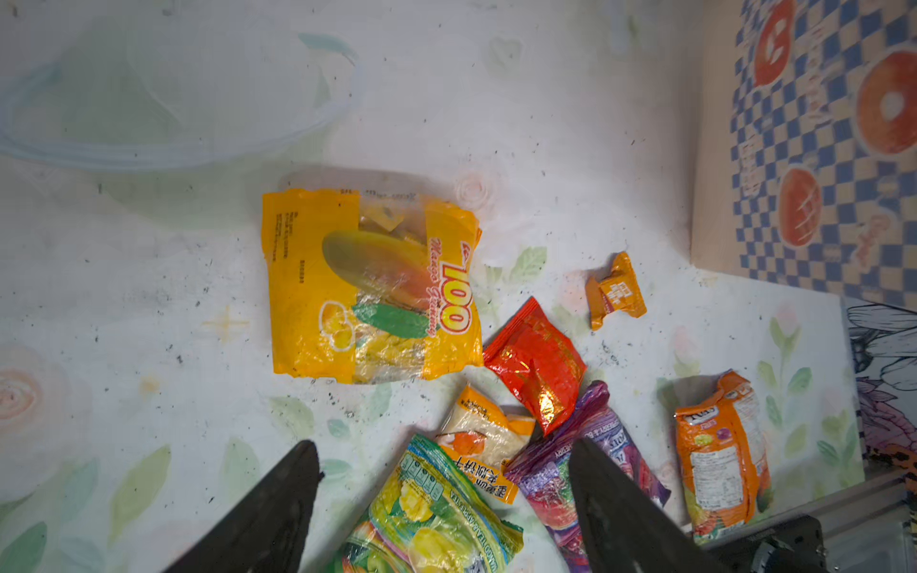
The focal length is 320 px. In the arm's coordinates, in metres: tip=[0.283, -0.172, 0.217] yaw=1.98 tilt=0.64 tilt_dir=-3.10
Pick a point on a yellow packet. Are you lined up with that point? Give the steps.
Yellow packet: pixel (367, 288)
Where the gripper would land, going straight down: (391, 377)
Offset right in the picture ~ -0.019 m
Offset up in the picture ~ 0.060 m
Picture right, in the arm's axes = (cos(yaw), sin(yaw)) = (cos(1.98), sin(1.98)) = (-0.398, 0.917)
Picture up, in the arm's axes = (-sin(yaw), cos(yaw)) = (-0.917, -0.398)
Move = offset right * picture right + offset up * picture up = -0.019 * (-0.398, 0.917) + 0.060 * (-0.917, -0.398) = (-0.047, -0.041) m
Goal = tip + move = (0.283, -0.172) + (-0.047, -0.041) = (0.236, -0.213) m
Distance to move = sqrt((-0.047)**2 + (-0.041)**2) = 0.062 m
Lined up (within 0.02 m)? 0.062 >= 0.02, so no
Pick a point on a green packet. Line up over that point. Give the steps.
Green packet: pixel (431, 516)
Where the gripper would land, going straight down: (391, 377)
Offset right in the picture ~ 0.037 m
Offset up in the picture ~ -0.110 m
Picture right, in the arm's axes = (cos(yaw), sin(yaw)) = (cos(1.98), sin(1.98)) = (-0.398, 0.917)
Picture up, in the arm's axes = (-sin(yaw), cos(yaw)) = (-0.917, -0.398)
Move = offset right * picture right + offset up * picture up = 0.037 * (-0.398, 0.917) + (-0.110) * (-0.917, -0.398) = (0.086, 0.078) m
Goal = tip + move = (0.283, -0.172) + (0.086, 0.078) = (0.369, -0.094) m
Distance to move = sqrt(0.086**2 + 0.078**2) = 0.116 m
Lined up to begin with (within 0.02 m)? 0.116 >= 0.02, so no
